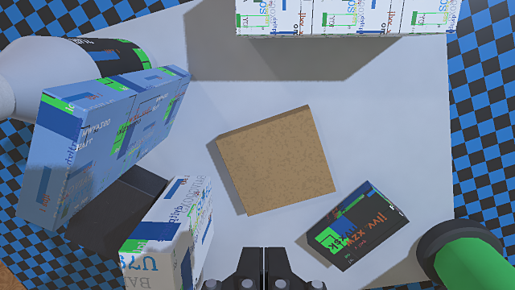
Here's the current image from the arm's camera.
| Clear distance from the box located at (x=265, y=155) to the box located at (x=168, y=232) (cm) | 3 |
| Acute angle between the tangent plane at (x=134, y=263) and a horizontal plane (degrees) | 0 |
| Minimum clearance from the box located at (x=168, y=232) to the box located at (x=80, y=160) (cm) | 5 |
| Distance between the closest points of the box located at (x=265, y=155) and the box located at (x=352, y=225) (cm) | 3 |
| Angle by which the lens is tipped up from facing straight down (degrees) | 20 |
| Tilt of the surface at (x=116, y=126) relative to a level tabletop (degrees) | 90 |
